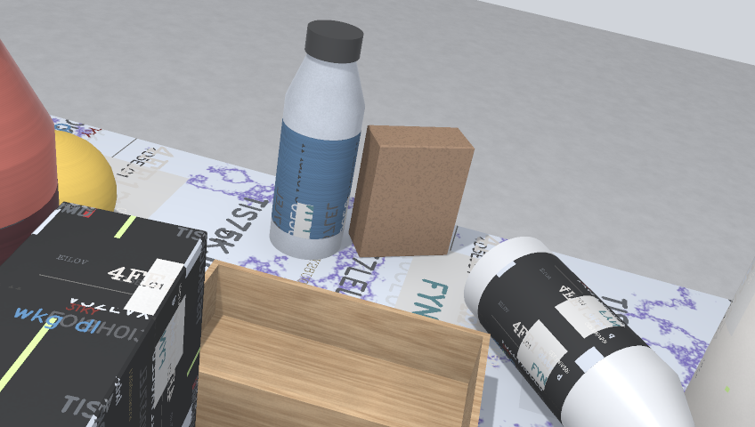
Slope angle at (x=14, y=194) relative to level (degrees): 90°
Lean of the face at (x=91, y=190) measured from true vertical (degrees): 26°
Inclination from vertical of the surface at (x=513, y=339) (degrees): 2°
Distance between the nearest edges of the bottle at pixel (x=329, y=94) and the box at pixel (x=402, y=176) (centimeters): 0.6 cm
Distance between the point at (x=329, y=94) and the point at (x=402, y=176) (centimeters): 6.8 cm
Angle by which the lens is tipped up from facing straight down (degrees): 59°
